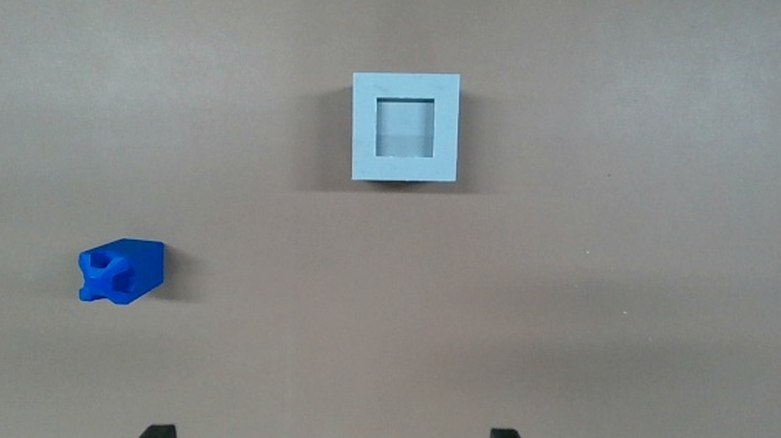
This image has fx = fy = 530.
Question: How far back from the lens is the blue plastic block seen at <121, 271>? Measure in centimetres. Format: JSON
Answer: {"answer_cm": 47.4}

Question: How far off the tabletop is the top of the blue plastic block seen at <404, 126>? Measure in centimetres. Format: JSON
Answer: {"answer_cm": 7.8}

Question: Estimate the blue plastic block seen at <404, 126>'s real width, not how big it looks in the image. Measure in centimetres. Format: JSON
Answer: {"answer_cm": 9.0}

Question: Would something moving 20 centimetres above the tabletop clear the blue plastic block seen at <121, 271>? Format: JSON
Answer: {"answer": true}

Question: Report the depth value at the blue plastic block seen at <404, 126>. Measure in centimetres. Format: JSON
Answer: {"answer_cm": 46.5}

